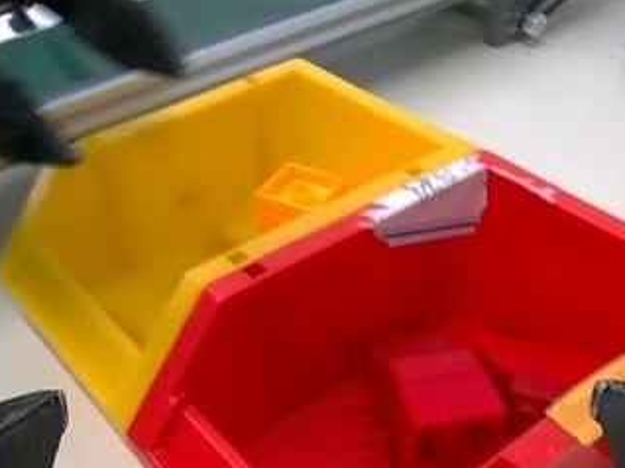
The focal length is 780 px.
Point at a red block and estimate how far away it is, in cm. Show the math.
Position in the image: (449, 415)
Edge pixels: (392, 427), (506, 408)
Size in pixels = sqrt((506 - 392)^2 + (427 - 408)^2) = 116 px
True size ≈ 4.2 cm
Distance from the camera = focal length * true size / size in pixels = 780 * 4.2 / 116 = 28.2 cm
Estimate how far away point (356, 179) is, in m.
0.369
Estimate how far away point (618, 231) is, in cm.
27.7
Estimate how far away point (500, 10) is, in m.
0.564
